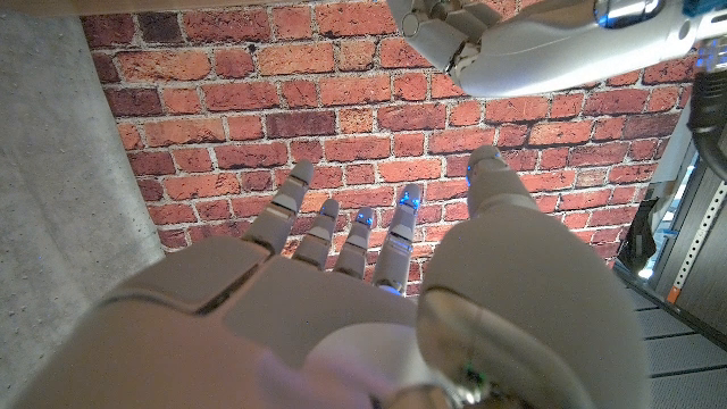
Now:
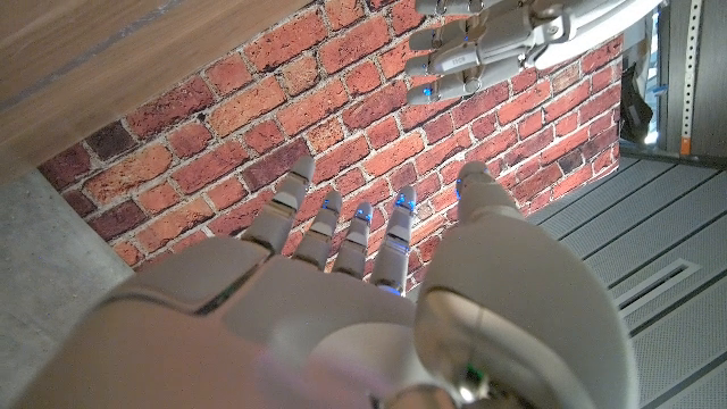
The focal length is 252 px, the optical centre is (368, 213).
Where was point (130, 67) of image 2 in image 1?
out of view
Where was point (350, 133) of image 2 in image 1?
[378, 130]
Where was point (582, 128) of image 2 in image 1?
[587, 230]
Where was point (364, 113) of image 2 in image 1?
[398, 117]
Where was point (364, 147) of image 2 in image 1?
[385, 149]
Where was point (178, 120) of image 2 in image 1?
[230, 41]
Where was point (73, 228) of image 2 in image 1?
[87, 89]
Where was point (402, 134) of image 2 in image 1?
[425, 155]
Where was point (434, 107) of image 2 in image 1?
[463, 144]
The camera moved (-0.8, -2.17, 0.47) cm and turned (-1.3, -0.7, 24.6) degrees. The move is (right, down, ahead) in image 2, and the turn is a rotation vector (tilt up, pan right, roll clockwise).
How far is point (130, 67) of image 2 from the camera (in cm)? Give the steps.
Match in image 1: out of view, so can't triangulate
Depth ≈ 38.9 cm
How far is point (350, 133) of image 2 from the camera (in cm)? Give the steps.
Match in image 1: (378, 130)
Lens distortion: small
With the camera's turn undone = (378, 130) rotated by (1.3, 0.7, -24.6) degrees = (344, 127)
Disparity in x = 344 - 350 = -6 px, too small to triangulate
Depth ≈ 66.8 cm
